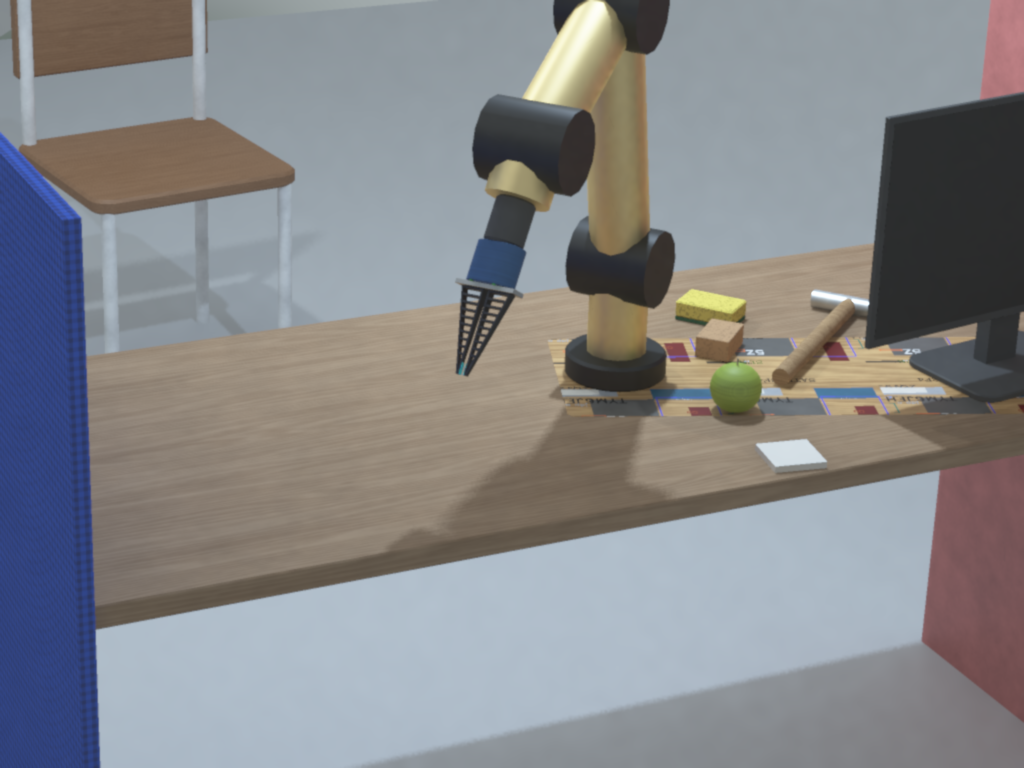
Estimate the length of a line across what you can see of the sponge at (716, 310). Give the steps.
Physical size ≈ 9.9 cm
Edge pixels: (676, 303), (744, 316)
Apparent size = √((744 − 676)² + (316 − 303)²) = 69 px
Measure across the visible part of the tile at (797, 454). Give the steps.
Physical size ≈ 7.5 cm
Edge pixels: (762, 458), (819, 453)
Apparent size = √((819 − 762)² + (458 − 453)²) = 57 px
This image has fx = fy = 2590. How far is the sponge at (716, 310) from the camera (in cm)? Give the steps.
Distance = focal length × physical size / apparent size = 2590 × 9.9 / 69 = 371.6 cm
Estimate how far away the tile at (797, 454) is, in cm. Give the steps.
Distance = focal length × physical size / apparent size = 2590 × 7.5 / 57 = 340.8 cm
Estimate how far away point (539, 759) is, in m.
3.990
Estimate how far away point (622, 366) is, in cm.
342.4
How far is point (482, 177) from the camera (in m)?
3.092
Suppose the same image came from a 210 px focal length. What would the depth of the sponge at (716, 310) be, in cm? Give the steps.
Distance = focal length × physical size / apparent size = 210 × 9.9 / 69 = 30.1 cm
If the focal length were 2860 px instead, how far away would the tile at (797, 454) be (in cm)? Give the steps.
Distance = focal length × physical size / apparent size = 2860 × 7.5 / 57 = 376.3 cm
